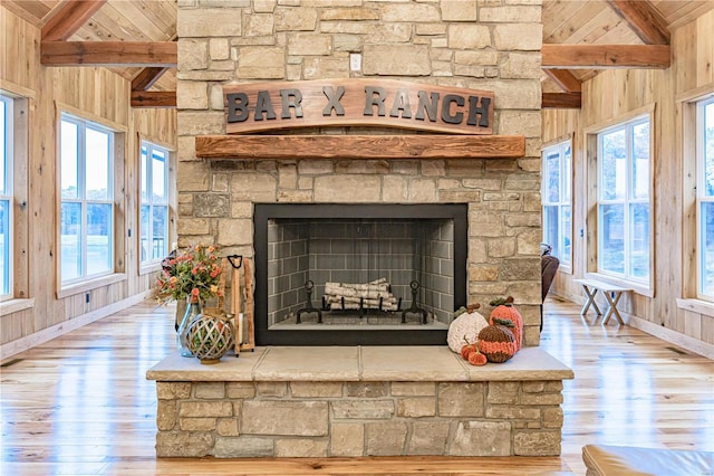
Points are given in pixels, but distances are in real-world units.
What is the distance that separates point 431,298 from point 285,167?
1277 millimetres

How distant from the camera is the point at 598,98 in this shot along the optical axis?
7.18 meters

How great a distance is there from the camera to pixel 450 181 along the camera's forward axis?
11.6 ft

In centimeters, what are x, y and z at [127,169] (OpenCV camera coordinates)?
(-292, -87, 756)

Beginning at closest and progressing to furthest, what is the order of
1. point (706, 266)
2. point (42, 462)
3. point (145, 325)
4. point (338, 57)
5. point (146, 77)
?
point (42, 462) → point (338, 57) → point (706, 266) → point (145, 325) → point (146, 77)

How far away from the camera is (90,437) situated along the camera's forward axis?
319 cm

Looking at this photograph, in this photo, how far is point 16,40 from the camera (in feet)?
16.9

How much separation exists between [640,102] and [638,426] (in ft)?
13.2

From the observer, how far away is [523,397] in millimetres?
3006

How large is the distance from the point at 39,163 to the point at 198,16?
9.77 ft

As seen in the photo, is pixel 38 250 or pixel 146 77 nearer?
pixel 38 250

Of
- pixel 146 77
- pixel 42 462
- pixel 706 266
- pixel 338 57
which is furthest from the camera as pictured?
pixel 146 77

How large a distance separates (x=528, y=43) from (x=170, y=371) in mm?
2738

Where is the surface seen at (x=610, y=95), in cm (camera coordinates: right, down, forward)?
(294, -165, 687)

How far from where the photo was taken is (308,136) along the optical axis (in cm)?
336

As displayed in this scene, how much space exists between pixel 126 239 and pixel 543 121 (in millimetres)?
6344

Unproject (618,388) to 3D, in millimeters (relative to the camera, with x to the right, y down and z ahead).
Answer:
(1796, 1030, 4070)

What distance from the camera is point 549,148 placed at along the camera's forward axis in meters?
9.05

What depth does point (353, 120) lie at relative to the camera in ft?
11.3

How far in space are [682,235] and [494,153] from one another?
3.10 meters

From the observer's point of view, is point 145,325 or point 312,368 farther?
point 145,325

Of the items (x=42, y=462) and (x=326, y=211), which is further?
(x=326, y=211)

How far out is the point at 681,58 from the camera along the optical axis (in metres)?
5.48
